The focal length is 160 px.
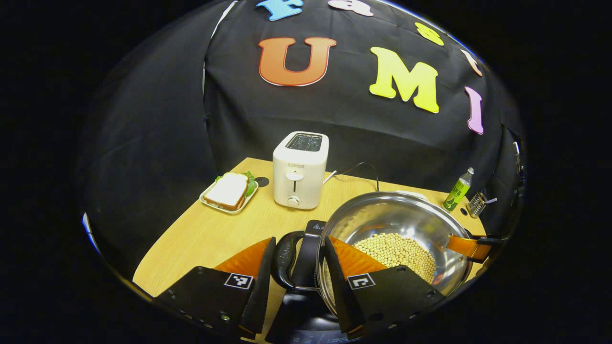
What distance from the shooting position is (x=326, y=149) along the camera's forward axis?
1.139 feet

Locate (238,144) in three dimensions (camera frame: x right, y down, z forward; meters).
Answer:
(-0.290, -0.153, 0.620)

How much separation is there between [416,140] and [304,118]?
0.479m

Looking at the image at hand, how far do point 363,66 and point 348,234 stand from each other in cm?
63.4

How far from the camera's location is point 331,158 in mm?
612

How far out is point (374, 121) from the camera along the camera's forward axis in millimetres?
512

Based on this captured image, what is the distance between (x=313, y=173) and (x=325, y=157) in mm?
47

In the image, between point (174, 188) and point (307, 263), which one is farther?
point (174, 188)

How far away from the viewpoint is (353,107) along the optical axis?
50.3 cm

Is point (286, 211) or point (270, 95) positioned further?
point (270, 95)

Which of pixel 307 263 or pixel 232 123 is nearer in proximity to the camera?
pixel 307 263

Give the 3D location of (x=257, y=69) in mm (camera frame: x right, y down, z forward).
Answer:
(-183, -471, 443)

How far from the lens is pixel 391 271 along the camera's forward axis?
6.4 cm

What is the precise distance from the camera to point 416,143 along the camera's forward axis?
507mm

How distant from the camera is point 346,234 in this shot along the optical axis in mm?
205

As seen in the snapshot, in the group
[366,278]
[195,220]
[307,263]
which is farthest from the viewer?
[195,220]

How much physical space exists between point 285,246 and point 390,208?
0.620ft

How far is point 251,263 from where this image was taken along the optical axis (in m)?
0.091

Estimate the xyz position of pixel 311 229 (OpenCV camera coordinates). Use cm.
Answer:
(1.3, 11.6, 27.3)

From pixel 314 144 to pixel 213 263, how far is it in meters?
0.378

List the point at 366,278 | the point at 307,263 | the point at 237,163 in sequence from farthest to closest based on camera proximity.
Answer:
the point at 237,163, the point at 307,263, the point at 366,278

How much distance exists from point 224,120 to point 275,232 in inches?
21.93

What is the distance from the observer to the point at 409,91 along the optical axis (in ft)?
1.379
